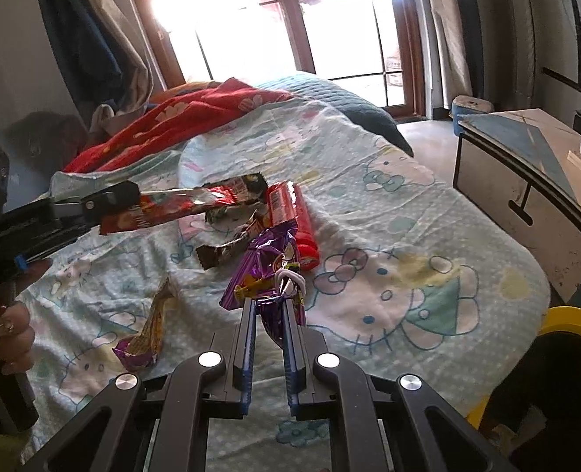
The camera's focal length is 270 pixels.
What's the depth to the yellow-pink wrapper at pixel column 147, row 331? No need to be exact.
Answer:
7 inches.
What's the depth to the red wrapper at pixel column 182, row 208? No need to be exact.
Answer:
7 inches.
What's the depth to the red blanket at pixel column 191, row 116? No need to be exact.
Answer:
19 inches.
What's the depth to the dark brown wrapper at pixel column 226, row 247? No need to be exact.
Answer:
9 inches.
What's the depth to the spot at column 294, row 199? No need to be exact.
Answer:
9 inches.
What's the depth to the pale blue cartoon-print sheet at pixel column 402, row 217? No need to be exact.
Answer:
9 inches.
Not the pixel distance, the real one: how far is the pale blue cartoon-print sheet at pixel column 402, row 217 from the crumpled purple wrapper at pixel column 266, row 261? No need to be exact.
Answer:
6 inches.
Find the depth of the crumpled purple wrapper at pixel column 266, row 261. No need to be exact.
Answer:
6 inches.
